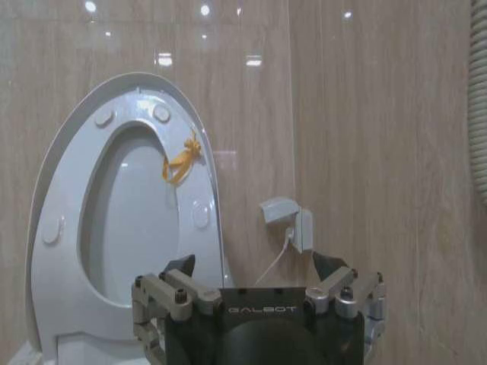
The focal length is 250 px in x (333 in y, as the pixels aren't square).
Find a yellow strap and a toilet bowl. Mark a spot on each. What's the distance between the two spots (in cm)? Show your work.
Yellow strap: pixel (183, 161), depth ≈ 52.9 cm
Toilet bowl: pixel (109, 223), depth ≈ 54.4 cm
Difference in the image plane ≈ 20.1 cm
Depth difference = 54.4 − 52.9 = 1.5 cm
Total distance = √(difference in the image plane² + depth difference²) = √(20.1² + 1.5²) = 20.2 cm
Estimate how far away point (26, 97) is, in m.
0.74
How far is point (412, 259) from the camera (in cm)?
36.1
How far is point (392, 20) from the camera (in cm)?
39.2
